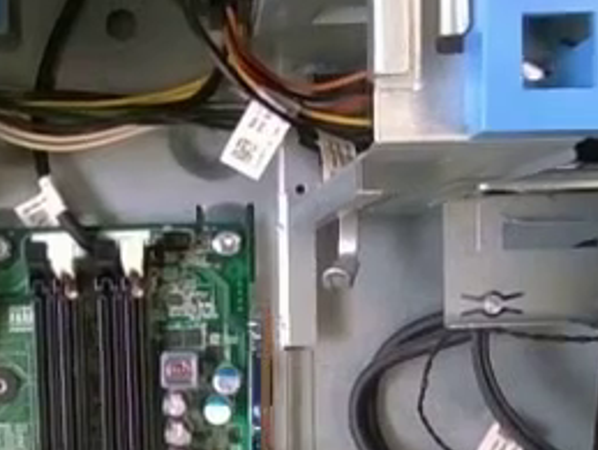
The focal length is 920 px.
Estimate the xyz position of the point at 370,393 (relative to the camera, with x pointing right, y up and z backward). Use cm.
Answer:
(2.3, -5.6, -30.0)

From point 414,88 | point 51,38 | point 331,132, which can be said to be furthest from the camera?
point 51,38

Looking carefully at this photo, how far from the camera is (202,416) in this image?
0.927 ft

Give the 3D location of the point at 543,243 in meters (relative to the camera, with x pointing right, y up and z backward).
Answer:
(0.065, -0.006, -0.255)

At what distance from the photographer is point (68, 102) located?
0.29 m

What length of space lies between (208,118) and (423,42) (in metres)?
0.15

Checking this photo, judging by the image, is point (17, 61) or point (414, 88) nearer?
point (414, 88)

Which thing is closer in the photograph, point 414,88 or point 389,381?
point 414,88

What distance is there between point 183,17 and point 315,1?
8.9cm

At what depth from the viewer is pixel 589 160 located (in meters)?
0.16

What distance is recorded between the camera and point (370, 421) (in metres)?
0.30

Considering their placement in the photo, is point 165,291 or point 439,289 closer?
point 165,291

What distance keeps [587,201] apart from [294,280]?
3.53 inches

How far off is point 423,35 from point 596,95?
27mm

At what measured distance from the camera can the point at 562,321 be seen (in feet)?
0.83

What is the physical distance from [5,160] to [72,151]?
2.2cm

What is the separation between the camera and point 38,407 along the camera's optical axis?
0.27 m

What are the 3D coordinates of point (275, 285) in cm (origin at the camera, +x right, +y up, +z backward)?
(-0.8, -2.0, -29.9)

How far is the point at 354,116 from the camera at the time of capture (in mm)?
270

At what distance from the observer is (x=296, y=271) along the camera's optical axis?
294 millimetres

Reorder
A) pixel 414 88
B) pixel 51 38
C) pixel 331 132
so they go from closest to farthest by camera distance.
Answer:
1. pixel 414 88
2. pixel 331 132
3. pixel 51 38

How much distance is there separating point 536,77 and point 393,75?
2.2 centimetres

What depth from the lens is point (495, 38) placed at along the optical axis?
14.1 centimetres
